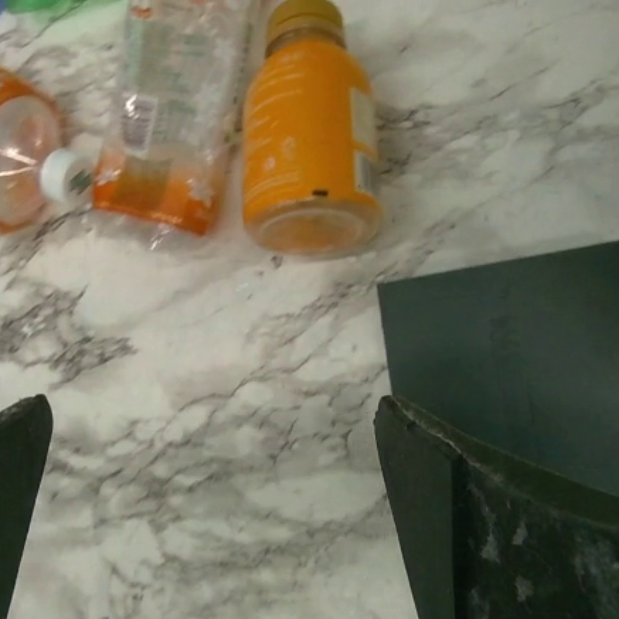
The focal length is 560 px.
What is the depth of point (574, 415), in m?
0.220
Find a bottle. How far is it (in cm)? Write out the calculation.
Position in the image: (310, 150)
Edges: (244, 126), (374, 126)
Span in the image = 374 - 244 = 130 px
True span ~ 5.9 cm
Depth = focal length * true span / span in the image = 560 * 5.9 / 130 = 25.4 cm
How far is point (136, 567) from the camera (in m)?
0.334
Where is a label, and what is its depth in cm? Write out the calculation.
Position in the image: (308, 115)
Edges: (245, 130), (374, 130)
Span in the image = 374 - 245 = 129 px
True span ~ 5.8 cm
Depth = focal length * true span / span in the image = 560 * 5.8 / 129 = 25.2 cm
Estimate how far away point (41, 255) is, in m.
0.379
